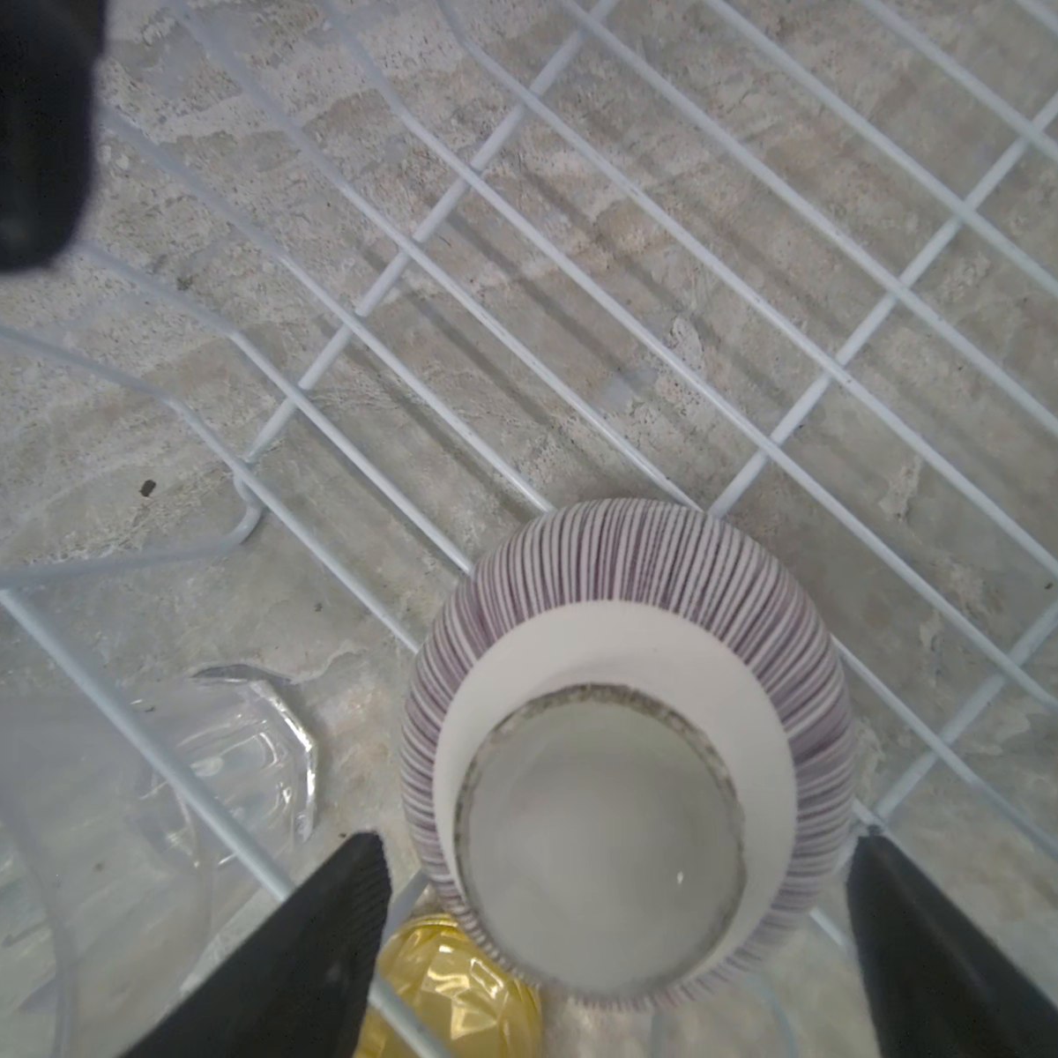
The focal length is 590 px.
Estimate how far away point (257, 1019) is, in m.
0.06
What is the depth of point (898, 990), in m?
0.08
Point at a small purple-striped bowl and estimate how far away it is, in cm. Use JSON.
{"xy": [629, 740], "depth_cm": 9.8}
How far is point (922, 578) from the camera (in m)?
0.18
